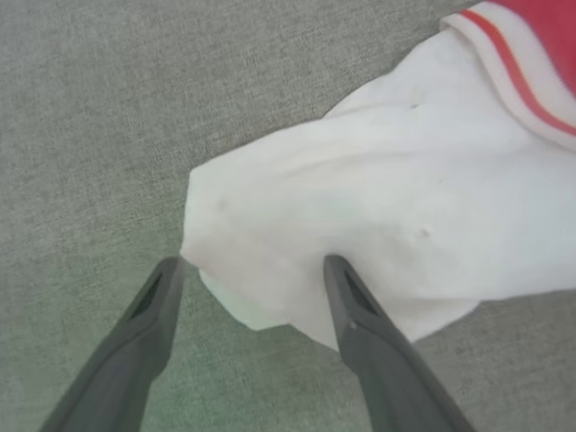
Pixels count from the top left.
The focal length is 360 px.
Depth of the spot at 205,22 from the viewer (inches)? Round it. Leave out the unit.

6

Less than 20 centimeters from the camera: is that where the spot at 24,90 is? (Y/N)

Y

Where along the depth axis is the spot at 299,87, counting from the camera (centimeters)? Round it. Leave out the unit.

14

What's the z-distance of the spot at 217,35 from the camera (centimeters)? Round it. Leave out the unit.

14

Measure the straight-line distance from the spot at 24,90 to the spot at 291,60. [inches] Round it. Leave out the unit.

5

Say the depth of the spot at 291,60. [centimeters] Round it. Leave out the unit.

14

